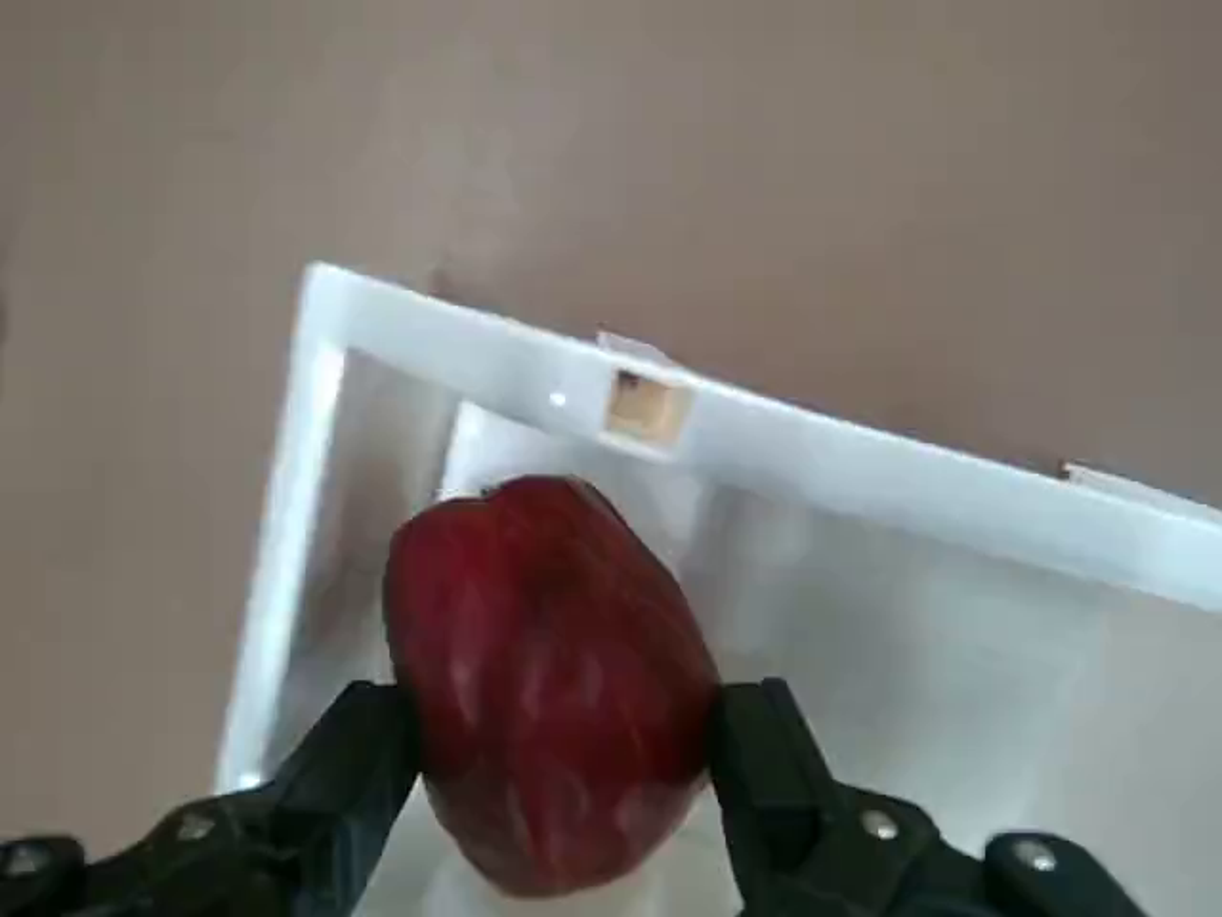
- Does the width of the red apple exceed 7 centimetres?
- No.
